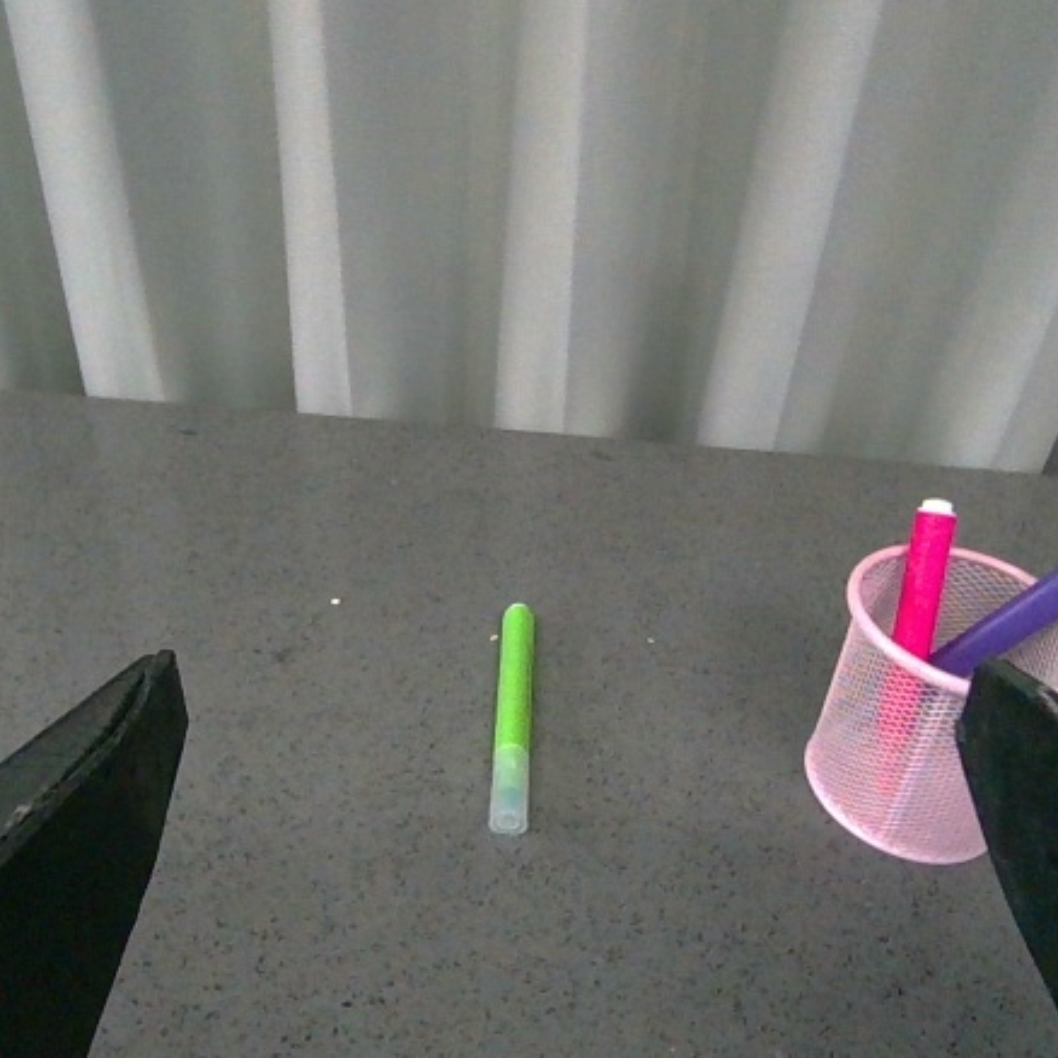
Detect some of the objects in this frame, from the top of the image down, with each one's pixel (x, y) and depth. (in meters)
pink marker: [933, 527]; 0.345 m
green marker: [508, 791]; 0.397 m

